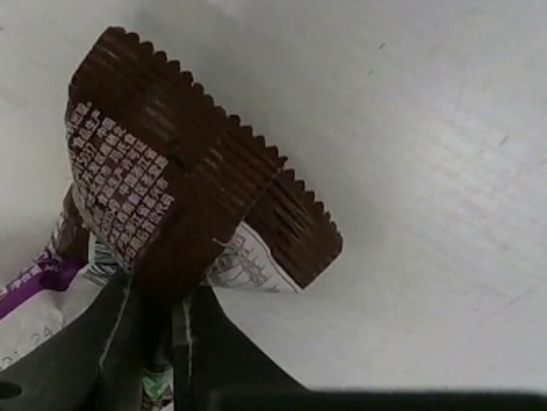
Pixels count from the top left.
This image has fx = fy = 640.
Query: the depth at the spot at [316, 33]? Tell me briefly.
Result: Roughly 0.130 meters.
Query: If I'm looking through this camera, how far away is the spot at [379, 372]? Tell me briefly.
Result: Approximately 0.170 meters.
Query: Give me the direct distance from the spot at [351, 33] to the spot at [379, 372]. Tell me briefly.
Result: The distance is about 0.088 meters.
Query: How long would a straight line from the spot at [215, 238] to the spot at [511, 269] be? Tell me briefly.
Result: My estimate is 0.069 meters.
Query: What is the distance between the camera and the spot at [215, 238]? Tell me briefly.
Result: That's 0.125 meters.
